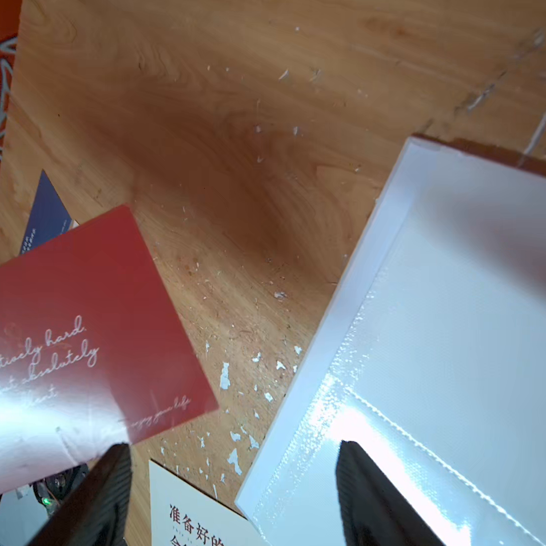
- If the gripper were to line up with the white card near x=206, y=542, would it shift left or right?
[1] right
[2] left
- 2
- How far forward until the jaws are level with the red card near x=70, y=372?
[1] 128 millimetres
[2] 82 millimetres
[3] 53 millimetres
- 3
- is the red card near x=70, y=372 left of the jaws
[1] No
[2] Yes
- 2
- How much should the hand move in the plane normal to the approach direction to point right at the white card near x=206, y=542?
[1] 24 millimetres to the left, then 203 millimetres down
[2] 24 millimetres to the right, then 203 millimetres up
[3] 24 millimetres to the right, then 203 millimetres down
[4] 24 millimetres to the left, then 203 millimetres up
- 1
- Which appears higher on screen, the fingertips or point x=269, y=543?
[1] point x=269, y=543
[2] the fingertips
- 2
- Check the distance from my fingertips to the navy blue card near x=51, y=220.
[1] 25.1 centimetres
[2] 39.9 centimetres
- 2
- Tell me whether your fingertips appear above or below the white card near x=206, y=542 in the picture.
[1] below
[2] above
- 2
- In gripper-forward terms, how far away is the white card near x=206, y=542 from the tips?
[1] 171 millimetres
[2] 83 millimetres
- 2
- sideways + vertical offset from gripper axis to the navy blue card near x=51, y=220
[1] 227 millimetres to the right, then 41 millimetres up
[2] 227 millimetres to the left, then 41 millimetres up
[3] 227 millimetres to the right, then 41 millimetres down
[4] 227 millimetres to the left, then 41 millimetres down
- 4
